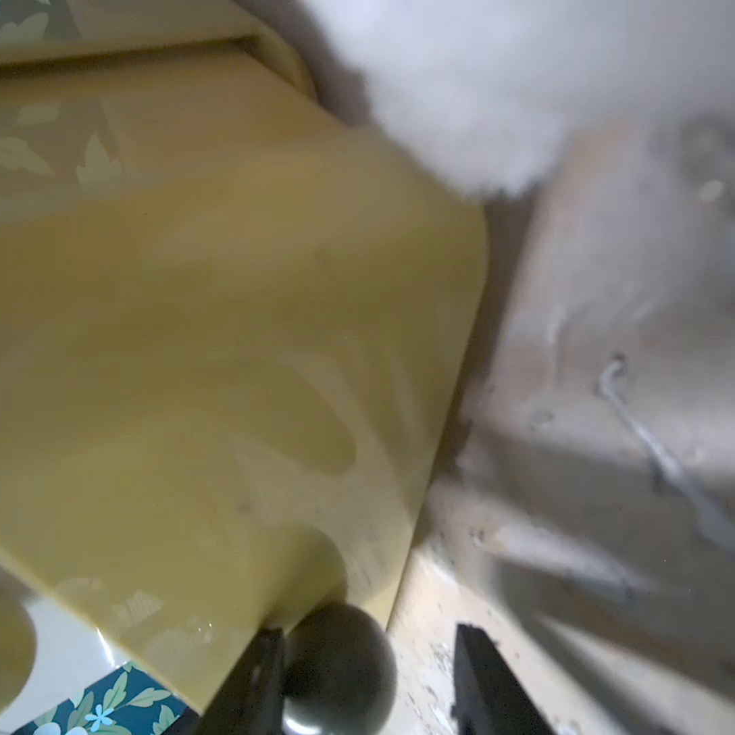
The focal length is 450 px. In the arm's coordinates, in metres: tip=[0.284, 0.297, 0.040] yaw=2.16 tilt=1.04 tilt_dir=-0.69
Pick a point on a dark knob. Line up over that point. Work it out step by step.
Dark knob: at (338, 681)
Spot straight below the gripper: (359, 654)
Gap right in the picture: about 0.001 m
Gap up in the picture: about -0.002 m
Picture right, in the arm's axes = (cos(yaw), sin(yaw)) = (cos(2.16), sin(2.16)) = (-0.556, 0.831)
Picture up, in the arm's axes = (-sin(yaw), cos(yaw)) = (-0.831, -0.556)
Move = gap right * picture right + gap up * picture up = 0.001 * (-0.556, 0.831) + (-0.002) * (-0.831, -0.556) = (0.001, 0.002) m
New position = tip + move = (0.284, 0.297) + (0.001, 0.002) = (0.285, 0.299) m
Length of the move = sqrt(0.001^2 + 0.002^2) = 0.002 m
Lined up to begin with (within 0.02 m)? 0.002 < 0.02, so yes
